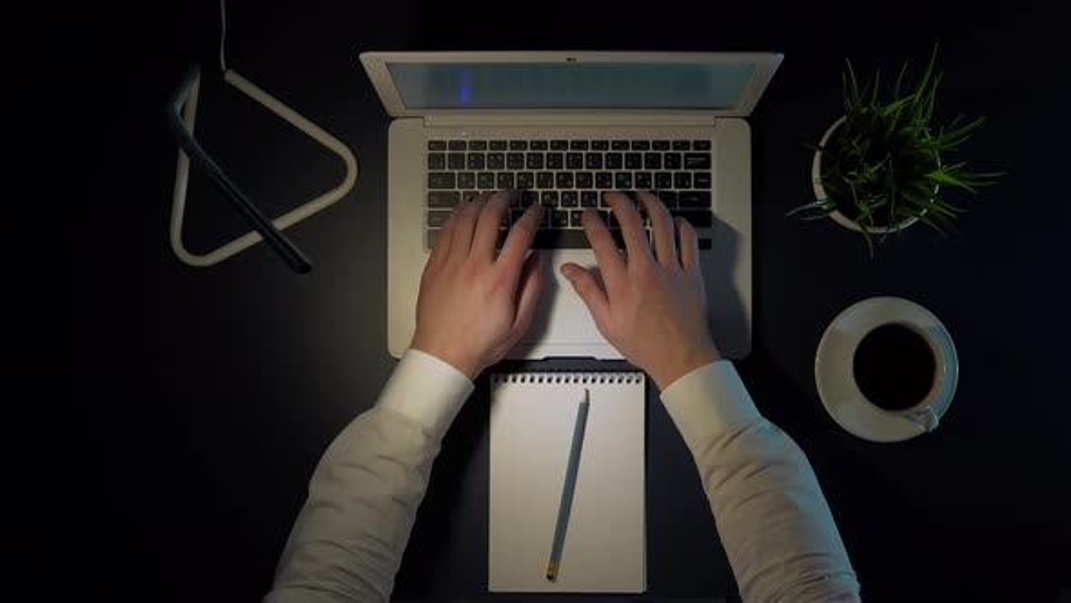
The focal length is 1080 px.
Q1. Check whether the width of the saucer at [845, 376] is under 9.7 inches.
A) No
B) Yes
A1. B

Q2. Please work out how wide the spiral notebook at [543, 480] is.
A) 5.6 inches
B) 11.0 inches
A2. A

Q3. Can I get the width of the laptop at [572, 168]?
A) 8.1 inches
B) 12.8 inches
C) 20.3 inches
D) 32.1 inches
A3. B

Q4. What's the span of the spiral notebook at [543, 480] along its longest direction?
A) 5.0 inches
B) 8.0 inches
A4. B

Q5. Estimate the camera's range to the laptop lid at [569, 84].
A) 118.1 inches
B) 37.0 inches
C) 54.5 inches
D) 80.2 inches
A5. B

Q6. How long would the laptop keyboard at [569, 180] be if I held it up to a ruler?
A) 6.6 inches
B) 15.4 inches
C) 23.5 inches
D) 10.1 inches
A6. D

